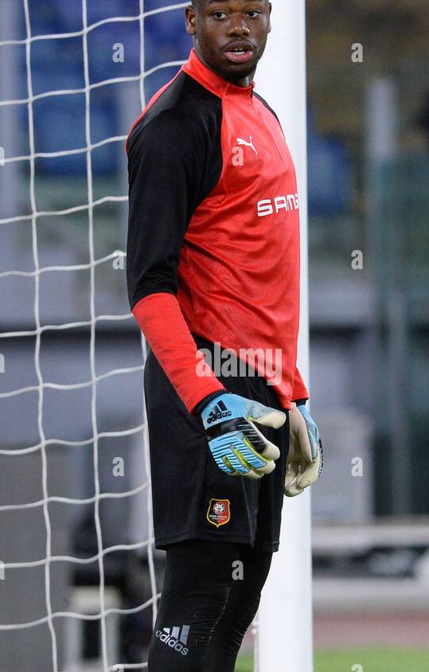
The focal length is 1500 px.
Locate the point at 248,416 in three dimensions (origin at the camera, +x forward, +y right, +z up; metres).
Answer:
(2.53, 0.06, -0.14)

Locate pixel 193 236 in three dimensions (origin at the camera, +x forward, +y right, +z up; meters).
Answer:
(2.69, -0.04, 0.18)

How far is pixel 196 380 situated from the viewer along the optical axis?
2.54 metres

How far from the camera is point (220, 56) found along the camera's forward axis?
106 inches

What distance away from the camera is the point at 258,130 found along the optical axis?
274 centimetres

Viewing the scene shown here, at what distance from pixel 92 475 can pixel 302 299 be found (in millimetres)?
8900

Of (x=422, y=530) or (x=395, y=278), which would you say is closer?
(x=422, y=530)

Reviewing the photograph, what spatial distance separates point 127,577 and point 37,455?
90 cm

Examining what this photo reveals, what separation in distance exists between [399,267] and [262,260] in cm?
1032

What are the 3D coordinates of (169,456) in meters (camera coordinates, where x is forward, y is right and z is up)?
(2.63, -0.08, -0.21)

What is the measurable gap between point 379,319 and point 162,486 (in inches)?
417

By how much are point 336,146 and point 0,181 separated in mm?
3312

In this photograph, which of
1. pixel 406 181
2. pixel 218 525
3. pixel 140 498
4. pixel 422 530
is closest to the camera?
pixel 218 525

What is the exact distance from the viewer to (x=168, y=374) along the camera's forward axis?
2.58 meters

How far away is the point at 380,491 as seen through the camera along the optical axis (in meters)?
12.5

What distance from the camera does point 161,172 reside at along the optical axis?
2.60 metres

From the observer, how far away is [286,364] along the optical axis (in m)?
2.76

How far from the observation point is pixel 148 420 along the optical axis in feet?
8.80

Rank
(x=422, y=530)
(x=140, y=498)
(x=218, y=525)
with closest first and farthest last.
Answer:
(x=218, y=525), (x=422, y=530), (x=140, y=498)

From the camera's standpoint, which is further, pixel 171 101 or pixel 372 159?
pixel 372 159

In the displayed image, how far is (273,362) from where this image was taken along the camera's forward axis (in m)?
2.73

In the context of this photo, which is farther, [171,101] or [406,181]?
[406,181]

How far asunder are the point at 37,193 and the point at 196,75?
33.9ft
